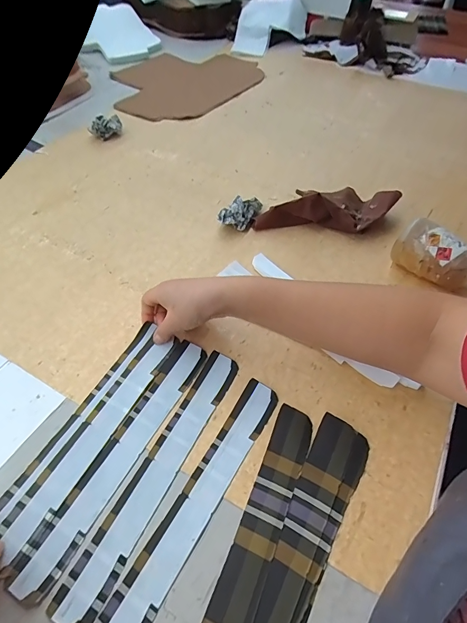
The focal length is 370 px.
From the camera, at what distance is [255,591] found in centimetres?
28.7

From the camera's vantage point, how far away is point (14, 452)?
14.06 inches

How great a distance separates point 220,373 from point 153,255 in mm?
212

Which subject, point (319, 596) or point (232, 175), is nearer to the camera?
point (319, 596)

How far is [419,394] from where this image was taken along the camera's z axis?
0.39 metres

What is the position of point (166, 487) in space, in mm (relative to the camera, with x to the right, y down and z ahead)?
(-62, 161, 336)

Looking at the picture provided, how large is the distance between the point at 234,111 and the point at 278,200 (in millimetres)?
330

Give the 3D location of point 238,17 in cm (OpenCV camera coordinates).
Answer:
(1.4, -83.6, 104.3)

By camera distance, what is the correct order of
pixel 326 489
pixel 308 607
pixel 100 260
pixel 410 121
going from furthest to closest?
pixel 410 121
pixel 100 260
pixel 326 489
pixel 308 607

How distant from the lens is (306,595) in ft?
0.93

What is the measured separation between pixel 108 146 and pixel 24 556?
65.6 centimetres

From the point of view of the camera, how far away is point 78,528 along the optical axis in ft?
1.03

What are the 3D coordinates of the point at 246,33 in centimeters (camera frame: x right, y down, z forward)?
(3.8, -78.8, 103.8)

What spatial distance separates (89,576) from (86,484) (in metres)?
0.07

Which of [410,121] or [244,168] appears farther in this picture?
[410,121]

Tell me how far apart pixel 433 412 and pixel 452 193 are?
1.276 ft

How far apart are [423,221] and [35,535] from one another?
532mm

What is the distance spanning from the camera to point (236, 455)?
0.35 m

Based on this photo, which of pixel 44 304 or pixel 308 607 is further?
pixel 44 304

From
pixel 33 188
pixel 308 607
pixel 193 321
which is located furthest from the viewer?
pixel 33 188

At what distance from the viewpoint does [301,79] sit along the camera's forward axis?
91.5 centimetres

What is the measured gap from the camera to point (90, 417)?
0.38 m

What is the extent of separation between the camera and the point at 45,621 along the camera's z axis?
0.911 ft
